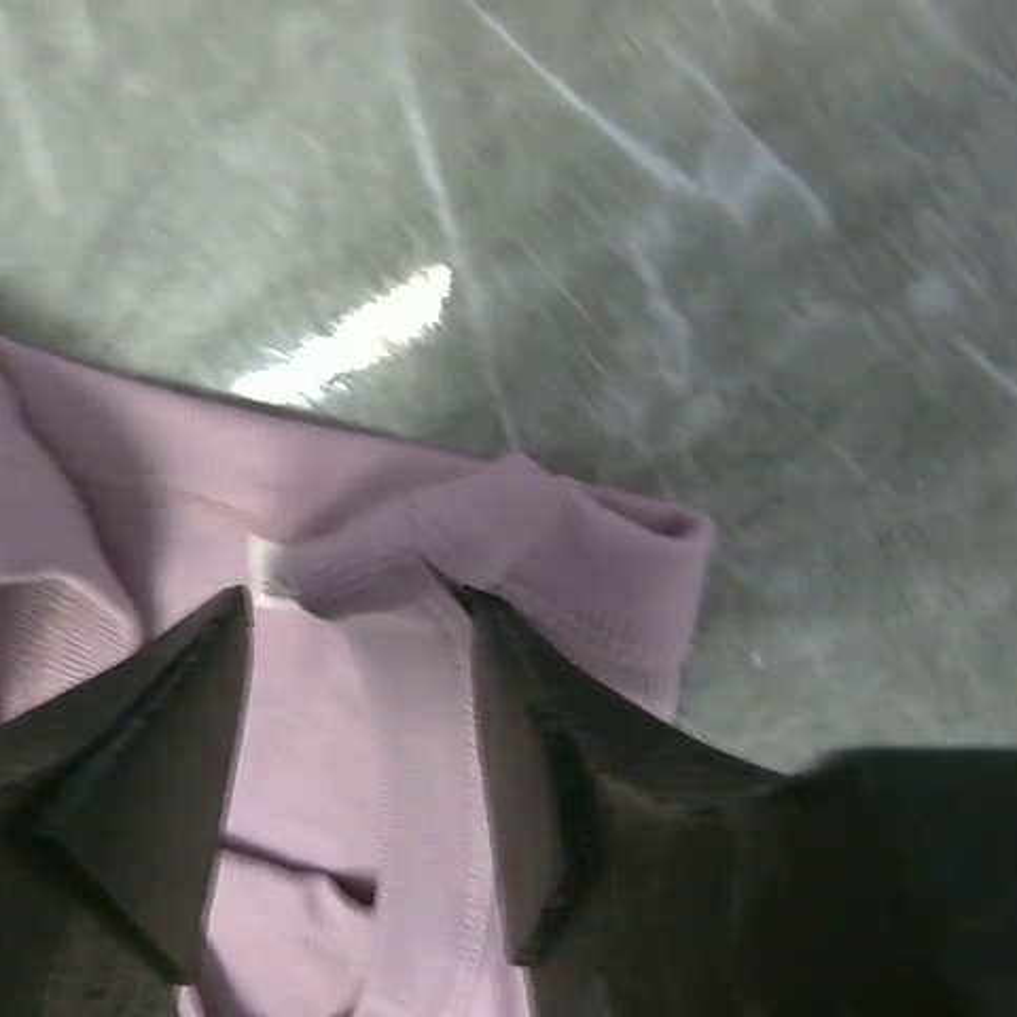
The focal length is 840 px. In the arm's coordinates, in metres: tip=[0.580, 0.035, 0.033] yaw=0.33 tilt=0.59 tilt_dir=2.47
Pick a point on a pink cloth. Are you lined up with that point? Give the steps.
Pink cloth: pixel (43, 507)
Spot straight below the gripper: (362, 602)
Error right in the picture ~ -0.061 m
Error up in the picture ~ 0.013 m
Picture right, in the arm's axes = (cos(yaw), sin(yaw)) = (cos(0.33), sin(0.33)) = (0.946, 0.324)
Picture up, in the arm's axes = (-sin(yaw), cos(yaw)) = (-0.324, 0.946)
Move = error right * picture right + error up * picture up = -0.061 * (0.946, 0.324) + 0.013 * (-0.324, 0.946) = (-0.062, -0.007) m
New position = tip + move = (0.580, 0.035) + (-0.062, -0.007) = (0.518, 0.028) m
Distance to move = sqrt((-0.062)**2 + (-0.007)**2) = 0.062 m
Lined up (within 0.02 m)? 0.062 >= 0.02, so no
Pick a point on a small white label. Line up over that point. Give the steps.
Small white label: pixel (270, 587)
Spot straight below the gripper: (362, 602)
Error right in the picture ~ -0.020 m
Error up in the picture ~ -0.003 m
Picture right, in the arm's axes = (cos(yaw), sin(yaw)) = (cos(0.33), sin(0.33)) = (0.946, 0.324)
Picture up, in the arm's axes = (-sin(yaw), cos(yaw)) = (-0.324, 0.946)
Move = error right * picture right + error up * picture up = -0.020 * (0.946, 0.324) + (-0.003) * (-0.324, 0.946) = (-0.018, -0.009) m
New position = tip + move = (0.580, 0.035) + (-0.018, -0.009) = (0.562, 0.026) m
Distance to move = sqrt((-0.018)**2 + (-0.009)**2) = 0.02012 m
Lined up before moving (within 0.02 m)? 0.02012 >= 0.02, so no
